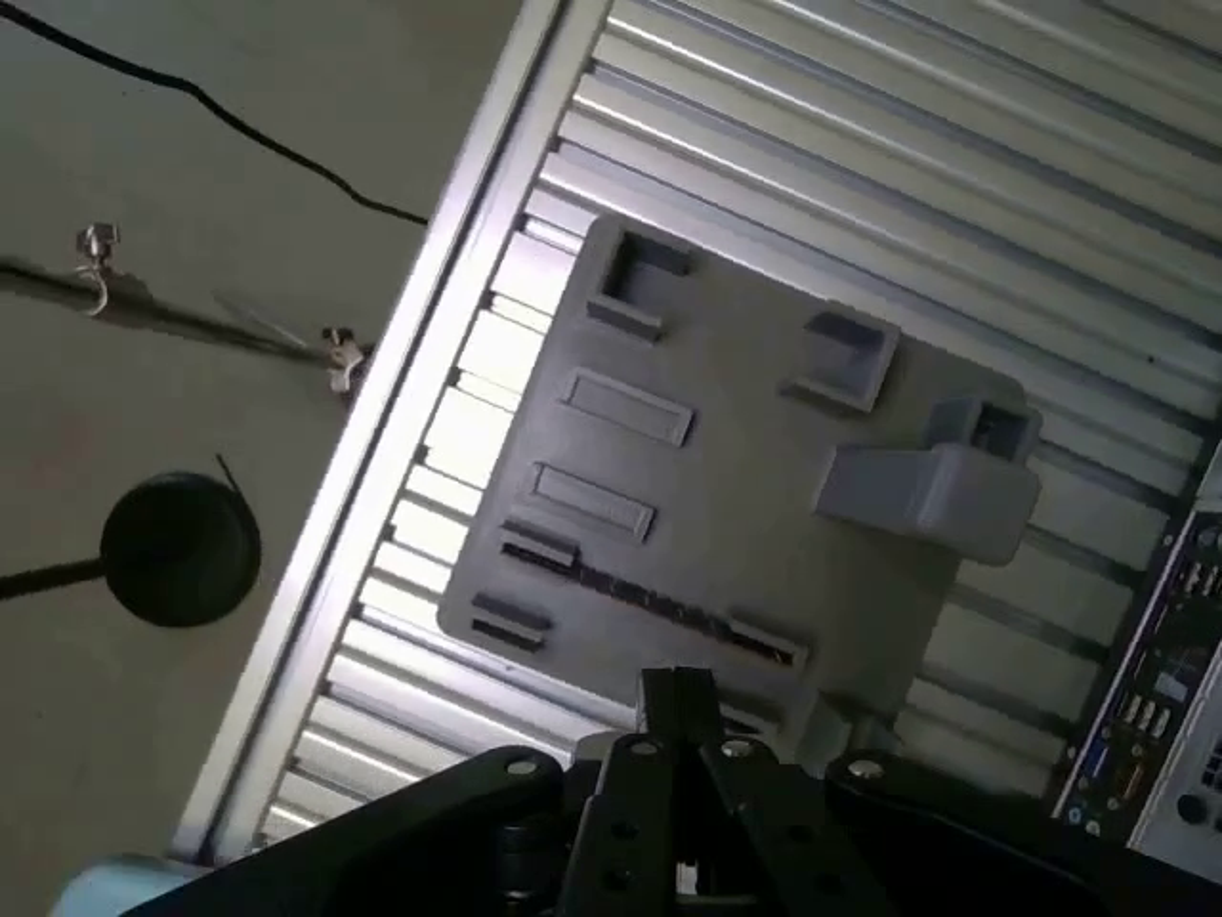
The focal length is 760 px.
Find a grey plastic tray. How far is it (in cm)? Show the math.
Pixel: (646, 533)
Edge pixels: (516, 419), (946, 589)
Apparent size = √((946 − 516)² + (589 − 419)²) = 462 px
Actual size ≈ 21.4 cm
Distance = focal length × actual size / apparent size = 760 × 21.4 / 462 = 35.2 cm
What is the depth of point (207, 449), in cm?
113.7
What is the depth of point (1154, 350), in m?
0.351
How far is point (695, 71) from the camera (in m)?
0.350
